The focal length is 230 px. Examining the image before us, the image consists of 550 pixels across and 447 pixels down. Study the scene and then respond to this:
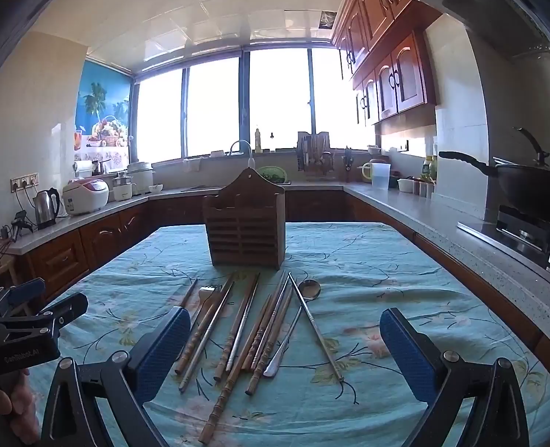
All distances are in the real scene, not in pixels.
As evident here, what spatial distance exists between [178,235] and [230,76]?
6.691ft

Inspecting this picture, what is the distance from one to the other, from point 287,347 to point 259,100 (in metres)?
2.250

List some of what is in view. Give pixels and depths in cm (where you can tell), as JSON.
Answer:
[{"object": "metal spoon", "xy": [308, 289], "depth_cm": 32.9}, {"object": "teal floral cloth", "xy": [371, 270], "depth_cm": 38.5}, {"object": "wooden fork", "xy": [205, 299], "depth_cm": 32.0}, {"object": "wok", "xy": [529, 189]}]

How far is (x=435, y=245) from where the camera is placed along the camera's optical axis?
1.411ft

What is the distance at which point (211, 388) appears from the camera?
0.167m

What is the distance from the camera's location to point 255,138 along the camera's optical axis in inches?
75.75

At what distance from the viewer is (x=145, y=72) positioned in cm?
189.9

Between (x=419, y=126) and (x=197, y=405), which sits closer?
(x=197, y=405)

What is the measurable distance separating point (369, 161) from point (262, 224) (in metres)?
1.607

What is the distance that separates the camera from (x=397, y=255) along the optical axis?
44.3 cm

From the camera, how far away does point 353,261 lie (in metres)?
0.428

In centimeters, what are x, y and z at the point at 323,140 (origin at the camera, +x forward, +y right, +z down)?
(171.7, 38.3, -67.4)

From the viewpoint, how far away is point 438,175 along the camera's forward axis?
2.683 ft

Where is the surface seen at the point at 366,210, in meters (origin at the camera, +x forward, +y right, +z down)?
(0.973, 0.416, -0.064)

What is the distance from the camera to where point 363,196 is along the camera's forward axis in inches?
39.40

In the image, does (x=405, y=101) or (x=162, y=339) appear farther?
(x=405, y=101)

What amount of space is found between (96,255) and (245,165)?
141.9 centimetres

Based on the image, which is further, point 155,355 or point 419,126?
point 419,126
